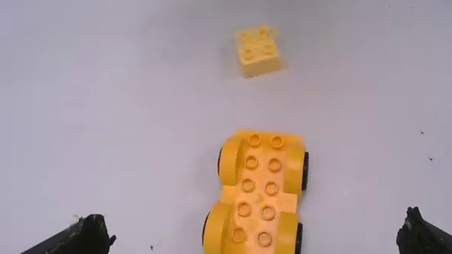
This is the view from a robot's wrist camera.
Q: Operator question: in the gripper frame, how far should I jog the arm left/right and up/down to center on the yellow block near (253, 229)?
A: Right: 0.1 in and down: 2.7 in
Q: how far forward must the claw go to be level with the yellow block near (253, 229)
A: 2.7 in
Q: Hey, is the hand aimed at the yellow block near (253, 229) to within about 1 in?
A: No
